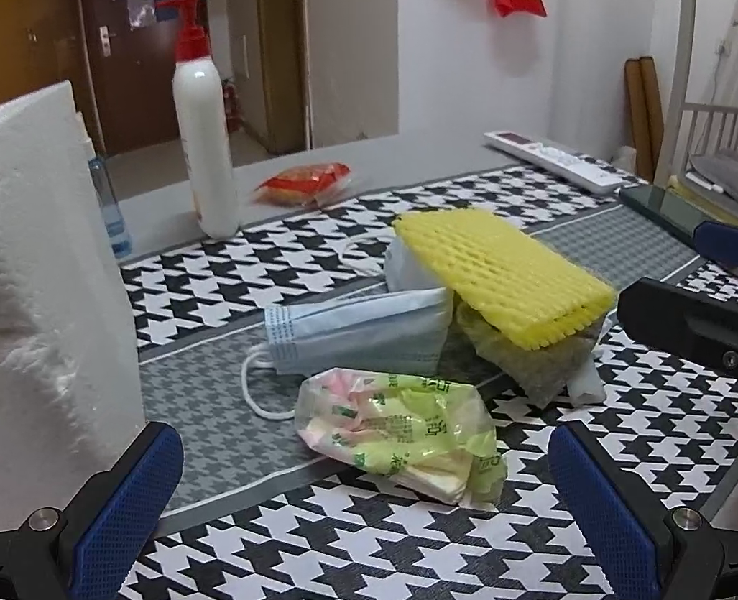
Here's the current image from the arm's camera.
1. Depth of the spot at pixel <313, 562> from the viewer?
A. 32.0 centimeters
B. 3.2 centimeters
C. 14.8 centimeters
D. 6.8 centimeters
C
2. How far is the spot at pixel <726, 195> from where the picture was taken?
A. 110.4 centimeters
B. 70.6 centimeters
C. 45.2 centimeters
A
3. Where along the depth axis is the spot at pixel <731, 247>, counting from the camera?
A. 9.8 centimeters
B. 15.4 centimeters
B
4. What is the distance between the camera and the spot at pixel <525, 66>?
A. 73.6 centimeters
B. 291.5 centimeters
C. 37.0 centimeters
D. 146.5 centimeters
D
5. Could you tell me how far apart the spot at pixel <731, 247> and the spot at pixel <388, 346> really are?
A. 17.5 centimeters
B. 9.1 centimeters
A
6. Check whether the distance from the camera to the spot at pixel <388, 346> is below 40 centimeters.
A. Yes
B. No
A
